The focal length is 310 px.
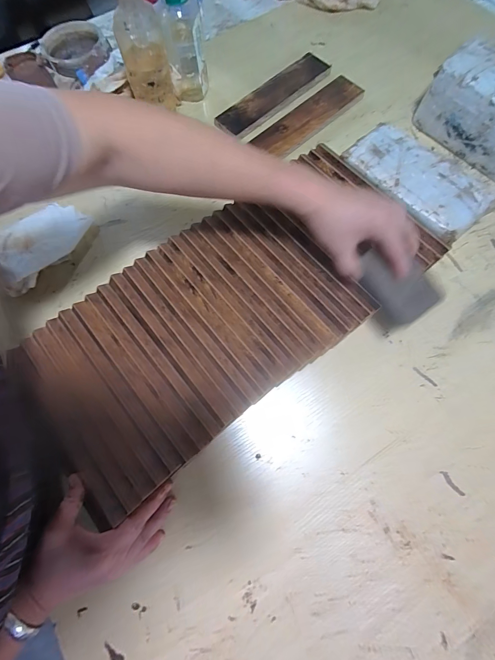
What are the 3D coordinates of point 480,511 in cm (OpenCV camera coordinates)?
(27.5, 21.3, 39.8)

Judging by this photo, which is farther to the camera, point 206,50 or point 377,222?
point 206,50

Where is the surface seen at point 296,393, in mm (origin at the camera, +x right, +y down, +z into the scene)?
(64, 83, 429)

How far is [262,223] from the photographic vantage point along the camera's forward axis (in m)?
0.431

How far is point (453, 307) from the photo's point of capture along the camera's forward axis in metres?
0.464

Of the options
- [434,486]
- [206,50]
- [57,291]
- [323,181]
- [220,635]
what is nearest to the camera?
[323,181]

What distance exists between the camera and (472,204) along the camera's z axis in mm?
433

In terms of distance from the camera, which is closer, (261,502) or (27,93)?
(27,93)

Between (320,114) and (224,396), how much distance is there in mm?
525

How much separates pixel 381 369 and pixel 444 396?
8.5 centimetres

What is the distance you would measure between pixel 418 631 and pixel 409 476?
0.152m

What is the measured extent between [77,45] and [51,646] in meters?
1.804

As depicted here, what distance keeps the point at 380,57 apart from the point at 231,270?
0.551 m

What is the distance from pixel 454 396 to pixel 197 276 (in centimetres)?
37.8

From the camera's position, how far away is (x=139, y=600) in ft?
1.214

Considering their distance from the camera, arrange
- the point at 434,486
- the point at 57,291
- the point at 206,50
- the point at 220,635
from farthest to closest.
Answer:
the point at 206,50 → the point at 57,291 → the point at 434,486 → the point at 220,635

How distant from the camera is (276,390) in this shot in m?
0.430

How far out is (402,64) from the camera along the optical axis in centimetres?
56.0

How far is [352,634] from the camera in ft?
1.202

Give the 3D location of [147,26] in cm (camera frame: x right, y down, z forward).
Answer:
(-14.6, -44.0, 41.1)

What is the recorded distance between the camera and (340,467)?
1.334ft

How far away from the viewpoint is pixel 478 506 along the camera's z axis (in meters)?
0.400

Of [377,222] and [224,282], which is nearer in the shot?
[377,222]
